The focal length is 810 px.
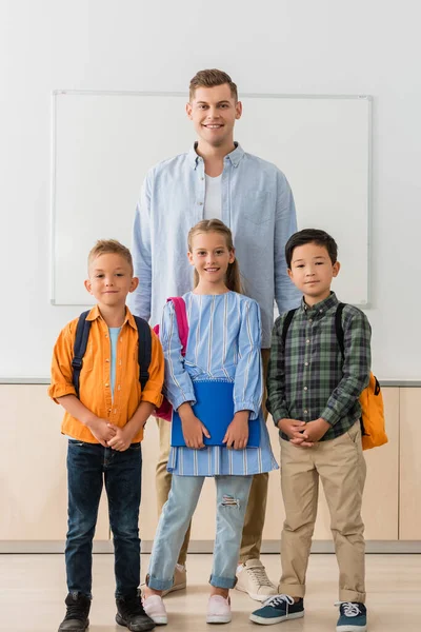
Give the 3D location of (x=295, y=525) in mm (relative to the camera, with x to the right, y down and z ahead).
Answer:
(246, 607, 2344)

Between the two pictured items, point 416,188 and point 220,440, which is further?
point 416,188

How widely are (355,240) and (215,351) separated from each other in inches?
59.1

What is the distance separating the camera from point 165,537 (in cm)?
231

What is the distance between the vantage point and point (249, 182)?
102 inches

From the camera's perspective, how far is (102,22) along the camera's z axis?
358 centimetres

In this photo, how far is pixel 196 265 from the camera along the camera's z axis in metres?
2.38

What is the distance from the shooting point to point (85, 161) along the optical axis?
358 centimetres

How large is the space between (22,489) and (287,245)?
1.62 metres

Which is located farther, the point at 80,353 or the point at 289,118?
the point at 289,118

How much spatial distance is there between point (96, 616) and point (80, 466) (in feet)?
1.73

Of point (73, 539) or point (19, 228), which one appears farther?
point (19, 228)

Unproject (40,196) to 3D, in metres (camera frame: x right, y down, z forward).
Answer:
(-0.76, -0.53, 3.58)

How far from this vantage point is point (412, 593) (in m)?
2.75

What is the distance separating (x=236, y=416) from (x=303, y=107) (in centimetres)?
182

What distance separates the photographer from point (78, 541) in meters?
2.20

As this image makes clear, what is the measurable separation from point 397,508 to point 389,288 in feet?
3.15

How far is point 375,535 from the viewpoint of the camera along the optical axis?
3.31 m

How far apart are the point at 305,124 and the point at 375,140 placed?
1.05ft

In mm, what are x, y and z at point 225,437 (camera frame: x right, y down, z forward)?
(43, 342, 2268)

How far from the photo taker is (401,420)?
3.32m
